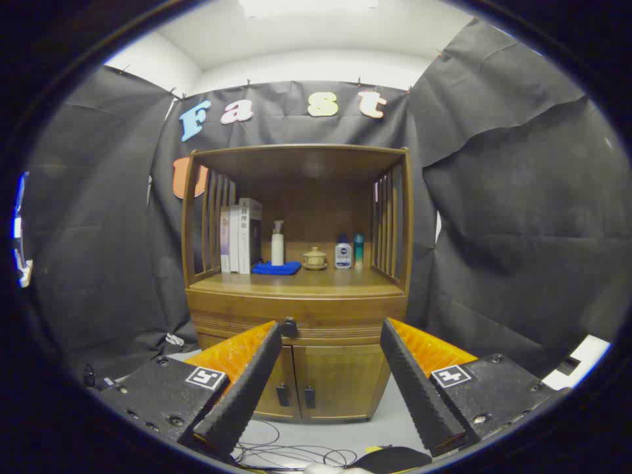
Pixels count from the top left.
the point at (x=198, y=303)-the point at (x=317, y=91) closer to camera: the point at (x=198, y=303)
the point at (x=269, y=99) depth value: 111.3 cm
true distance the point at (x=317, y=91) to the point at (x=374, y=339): 159.7 cm
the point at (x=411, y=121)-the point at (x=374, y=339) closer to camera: the point at (x=374, y=339)
